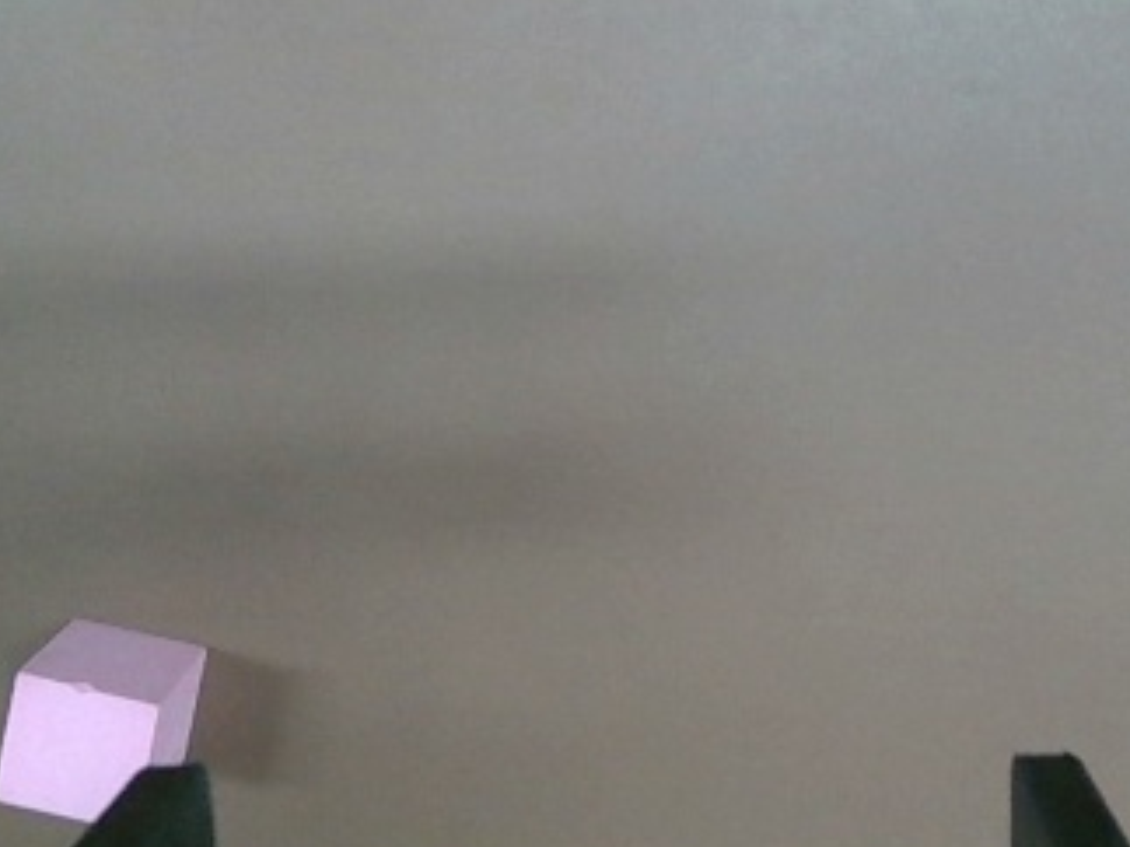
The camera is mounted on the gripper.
**narrower than 10 cm, the pink block at (106, 698)?**
Yep.

